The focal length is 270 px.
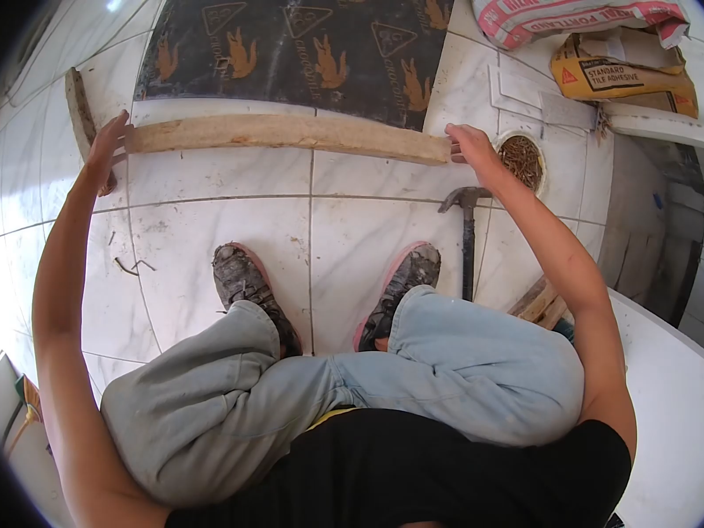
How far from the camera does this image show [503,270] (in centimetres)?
62.9

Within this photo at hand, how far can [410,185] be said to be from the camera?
0.511 meters

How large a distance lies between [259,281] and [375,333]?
237 millimetres

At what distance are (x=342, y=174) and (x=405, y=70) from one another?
24.1cm

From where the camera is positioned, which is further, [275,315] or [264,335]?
[275,315]

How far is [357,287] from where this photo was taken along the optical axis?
0.567 meters

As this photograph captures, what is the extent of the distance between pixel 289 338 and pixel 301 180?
0.936ft

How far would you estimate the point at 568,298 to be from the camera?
0.280 m

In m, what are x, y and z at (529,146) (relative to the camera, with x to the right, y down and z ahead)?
(0.420, -0.286, 0.505)

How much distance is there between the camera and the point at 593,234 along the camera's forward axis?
0.681 m

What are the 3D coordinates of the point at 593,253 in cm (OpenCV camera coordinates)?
(85.9, -4.1, 68.7)

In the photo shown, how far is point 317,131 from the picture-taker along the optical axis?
38.1 cm

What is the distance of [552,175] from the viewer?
1.851 ft

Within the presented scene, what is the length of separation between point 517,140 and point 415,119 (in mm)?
264

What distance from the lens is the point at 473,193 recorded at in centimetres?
50.7

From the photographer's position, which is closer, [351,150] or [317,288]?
[351,150]

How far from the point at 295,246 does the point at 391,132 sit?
0.271 m

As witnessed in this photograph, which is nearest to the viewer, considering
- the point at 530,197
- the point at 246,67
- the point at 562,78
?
the point at 530,197

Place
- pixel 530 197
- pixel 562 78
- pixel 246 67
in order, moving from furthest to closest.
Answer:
pixel 562 78 → pixel 246 67 → pixel 530 197

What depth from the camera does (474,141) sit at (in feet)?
1.224

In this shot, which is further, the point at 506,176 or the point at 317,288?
the point at 317,288

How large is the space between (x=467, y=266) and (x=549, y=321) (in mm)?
389

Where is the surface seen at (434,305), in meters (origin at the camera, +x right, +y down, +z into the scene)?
(0.116, 0.058, 0.372)
